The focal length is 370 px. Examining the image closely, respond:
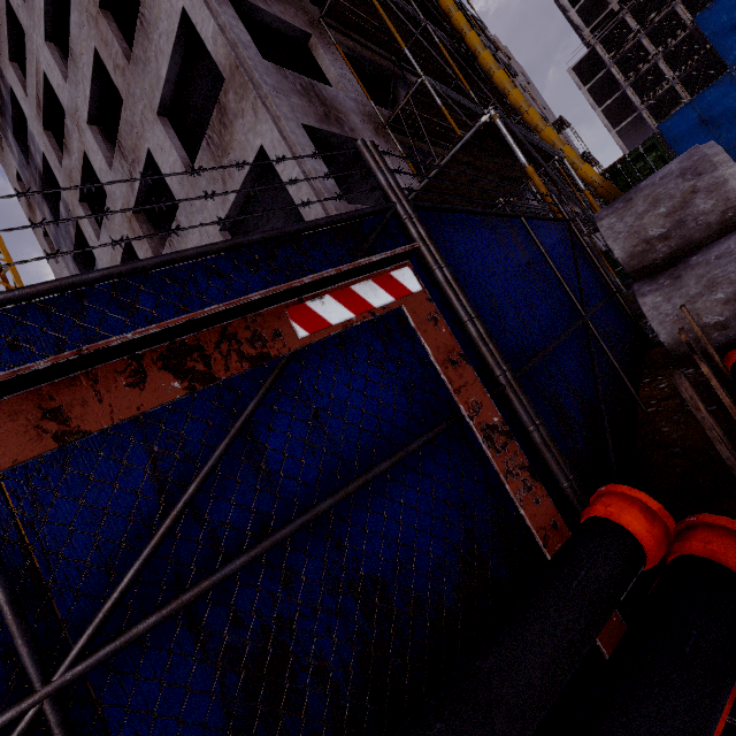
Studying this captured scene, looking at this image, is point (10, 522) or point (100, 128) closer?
point (10, 522)

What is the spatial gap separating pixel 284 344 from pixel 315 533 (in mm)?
737

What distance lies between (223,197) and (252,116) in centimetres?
218

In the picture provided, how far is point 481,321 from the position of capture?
1.95m

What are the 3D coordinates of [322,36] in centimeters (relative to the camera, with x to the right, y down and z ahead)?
(-138, -1007, 1116)

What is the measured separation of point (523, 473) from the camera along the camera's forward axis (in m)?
1.41

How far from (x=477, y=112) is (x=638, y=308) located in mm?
8009

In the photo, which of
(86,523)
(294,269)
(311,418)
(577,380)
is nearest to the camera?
(86,523)

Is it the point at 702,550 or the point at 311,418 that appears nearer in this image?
the point at 702,550

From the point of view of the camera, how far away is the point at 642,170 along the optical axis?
14.2 metres

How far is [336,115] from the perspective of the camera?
946 cm

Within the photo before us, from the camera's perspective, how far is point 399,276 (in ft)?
4.84

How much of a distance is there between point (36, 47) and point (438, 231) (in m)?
22.0

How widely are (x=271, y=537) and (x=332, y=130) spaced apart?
1005 centimetres

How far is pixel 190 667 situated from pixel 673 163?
6.15 metres

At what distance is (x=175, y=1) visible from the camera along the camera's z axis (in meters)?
8.72

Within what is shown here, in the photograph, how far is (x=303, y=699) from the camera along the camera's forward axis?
1229mm

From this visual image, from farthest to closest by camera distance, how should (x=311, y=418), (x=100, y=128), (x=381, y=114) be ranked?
1. (x=100, y=128)
2. (x=381, y=114)
3. (x=311, y=418)

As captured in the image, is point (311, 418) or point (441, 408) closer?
point (311, 418)

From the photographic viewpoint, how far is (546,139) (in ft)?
44.9

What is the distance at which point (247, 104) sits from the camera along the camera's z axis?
26.7 feet

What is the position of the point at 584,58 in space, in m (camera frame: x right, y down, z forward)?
(32.55, -46.53, 55.25)

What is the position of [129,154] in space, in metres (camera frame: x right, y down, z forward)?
(-7.91, -7.07, 12.20)
